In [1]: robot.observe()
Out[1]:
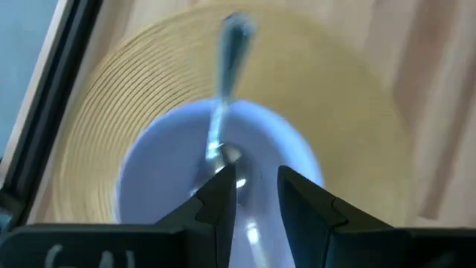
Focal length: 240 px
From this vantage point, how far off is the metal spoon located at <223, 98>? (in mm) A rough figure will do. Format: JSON {"estimate_mm": 178}
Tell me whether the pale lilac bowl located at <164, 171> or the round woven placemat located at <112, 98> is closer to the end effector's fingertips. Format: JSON {"estimate": "pale lilac bowl"}
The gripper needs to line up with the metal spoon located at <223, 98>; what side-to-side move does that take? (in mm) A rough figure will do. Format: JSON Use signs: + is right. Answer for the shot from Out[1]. {"right_mm": -22}
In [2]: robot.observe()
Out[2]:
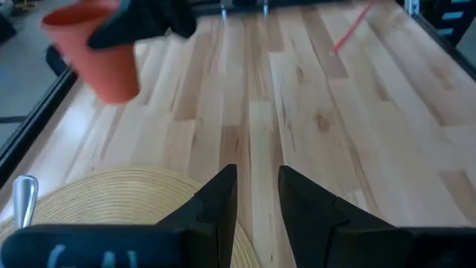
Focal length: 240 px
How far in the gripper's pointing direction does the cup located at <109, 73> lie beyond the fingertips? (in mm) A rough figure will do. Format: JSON {"estimate_mm": 184}
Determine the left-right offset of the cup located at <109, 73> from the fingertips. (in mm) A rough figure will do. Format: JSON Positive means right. {"right_mm": -160}
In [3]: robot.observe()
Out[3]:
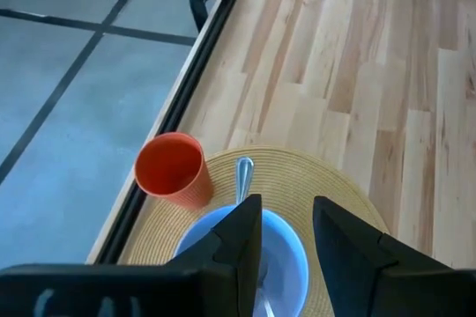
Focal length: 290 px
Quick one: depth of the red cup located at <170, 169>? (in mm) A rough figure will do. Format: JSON {"estimate_mm": 391}
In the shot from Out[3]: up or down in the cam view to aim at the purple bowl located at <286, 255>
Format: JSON {"estimate": "down"}
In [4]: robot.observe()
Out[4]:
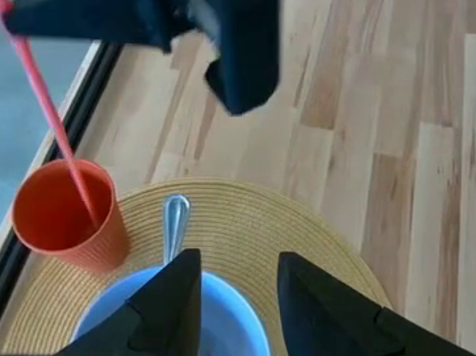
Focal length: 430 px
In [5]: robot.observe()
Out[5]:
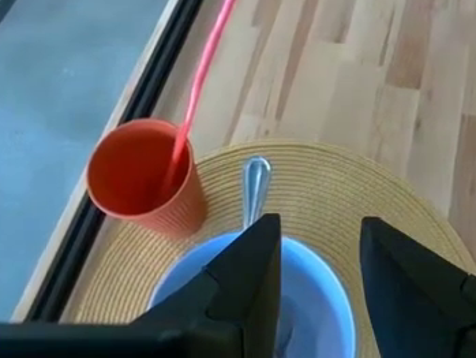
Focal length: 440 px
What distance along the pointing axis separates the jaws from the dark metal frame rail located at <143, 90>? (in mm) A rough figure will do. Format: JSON {"estimate_mm": 385}
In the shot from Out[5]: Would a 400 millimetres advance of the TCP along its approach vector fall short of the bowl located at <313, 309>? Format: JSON {"estimate": false}
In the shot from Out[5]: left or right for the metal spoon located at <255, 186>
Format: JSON {"estimate": "left"}
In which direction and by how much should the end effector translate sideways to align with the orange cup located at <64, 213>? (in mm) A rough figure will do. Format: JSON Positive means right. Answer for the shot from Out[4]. {"right_mm": -143}
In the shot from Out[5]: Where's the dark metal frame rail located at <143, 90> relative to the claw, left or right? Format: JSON {"estimate": "left"}
